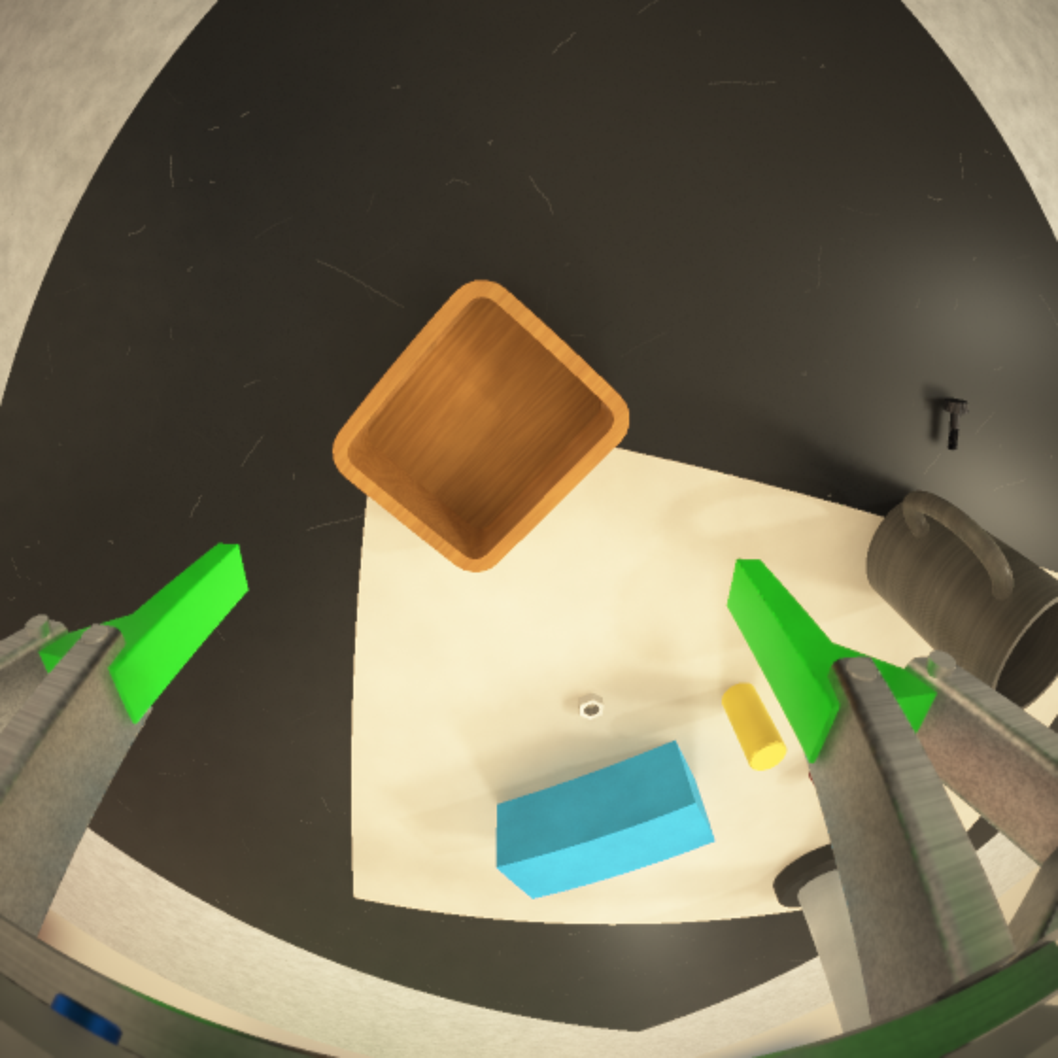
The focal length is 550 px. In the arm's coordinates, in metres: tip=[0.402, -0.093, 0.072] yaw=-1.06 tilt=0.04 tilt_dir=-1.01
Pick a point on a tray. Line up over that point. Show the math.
Tray: pixel (480, 427)
Spot straight below the gripper: (499, 419)
Offset right in the picture: about -0.008 m
Offset up in the picture: about -0.004 m
Picture right, in the arm's axes = (cos(yaw), sin(yaw)) = (cos(-1.06), sin(-1.06)) = (0.489, -0.872)
Picture up, in the arm's axes = (-sin(yaw), cos(yaw)) = (0.872, 0.489)
Move = offset right * picture right + offset up * picture up = -0.008 * (0.489, -0.872) + (-0.004) * (0.872, 0.489) = (-0.007, 0.005) m
Target = tip + move = (0.402, -0.093) + (-0.007, 0.005) = (0.395, -0.088) m
Distance to move = sqrt((-0.007)^2 + 0.005^2) = 0.009 m
Lined up before the move (within 0.02 m)? 0.009 < 0.02, so yes
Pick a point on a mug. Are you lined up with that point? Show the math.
Mug: pixel (966, 596)
Spot straight below the gripper: (499, 419)
Offset right in the picture: about 0.204 m
Offset up in the picture: about -0.048 m
Picture right, in the arm's axes = (cos(yaw), sin(yaw)) = (cos(-1.06), sin(-1.06)) = (0.489, -0.872)
Picture up, in the arm's axes = (-sin(yaw), cos(yaw)) = (0.872, 0.489)
Move = offset right * picture right + offset up * picture up = 0.204 * (0.489, -0.872) + (-0.048) * (0.872, 0.489) = (0.058, -0.201) m
Target = tip + move = (0.402, -0.093) + (0.058, -0.201) = (0.460, -0.294) m
Distance to move = sqrt(0.058^2 + (-0.201)^2) = 0.209 m
Lined up (within 0.02 m)? 0.209 >= 0.02, so no
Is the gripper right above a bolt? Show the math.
Bolt: pixel (955, 410)
Spot straight below the gripper: (499, 419)
Offset right in the picture: about 0.233 m
Offset up in the picture: about 0.023 m
Picture right, in the arm's axes = (cos(yaw), sin(yaw)) = (cos(-1.06), sin(-1.06)) = (0.489, -0.872)
Picture up, in the arm's axes = (-sin(yaw), cos(yaw)) = (0.872, 0.489)
Move = offset right * picture right + offset up * picture up = 0.233 * (0.489, -0.872) + 0.023 * (0.872, 0.489) = (0.134, -0.192) m
Target = tip + move = (0.402, -0.093) + (0.134, -0.192) = (0.536, -0.285) m
Distance to move = sqrt(0.134^2 + (-0.192)^2) = 0.234 m
Lined up (within 0.02 m)? 0.234 >= 0.02, so no
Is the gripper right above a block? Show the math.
Block: pixel (601, 824)
Spot straight below the gripper: (499, 419)
Offset right in the picture: about 0.059 m
Offset up in the picture: about -0.218 m
Picture right, in the arm's axes = (cos(yaw), sin(yaw)) = (cos(-1.06), sin(-1.06)) = (0.489, -0.872)
Picture up, in the arm's axes = (-sin(yaw), cos(yaw)) = (0.872, 0.489)
Move = offset right * picture right + offset up * picture up = 0.059 * (0.489, -0.872) + (-0.218) * (0.872, 0.489) = (-0.161, -0.158) m
Target = tip + move = (0.402, -0.093) + (-0.161, -0.158) = (0.241, -0.251) m
Distance to move = sqrt((-0.161)^2 + (-0.158)^2) = 0.226 m
Lined up (within 0.02 m)? 0.226 >= 0.02, so no
